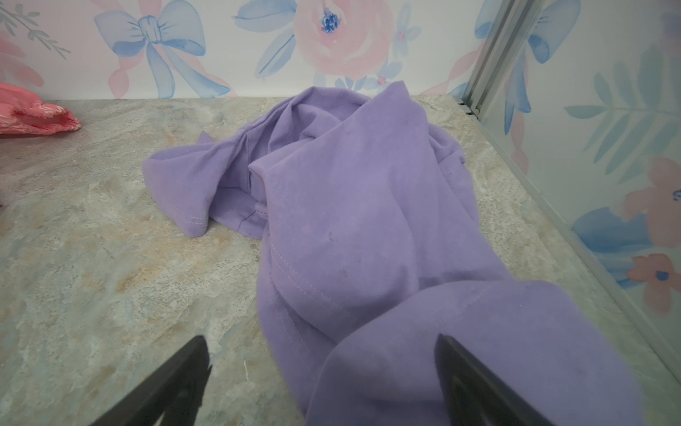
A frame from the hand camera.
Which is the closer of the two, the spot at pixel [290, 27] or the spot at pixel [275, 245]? the spot at pixel [275, 245]
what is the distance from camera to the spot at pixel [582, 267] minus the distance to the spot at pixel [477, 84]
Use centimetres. -19.0 centimetres
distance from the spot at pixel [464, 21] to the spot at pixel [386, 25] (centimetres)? 11.4 centimetres
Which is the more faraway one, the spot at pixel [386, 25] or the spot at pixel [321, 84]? the spot at pixel [321, 84]
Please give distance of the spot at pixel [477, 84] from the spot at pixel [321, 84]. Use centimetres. 25.8 centimetres
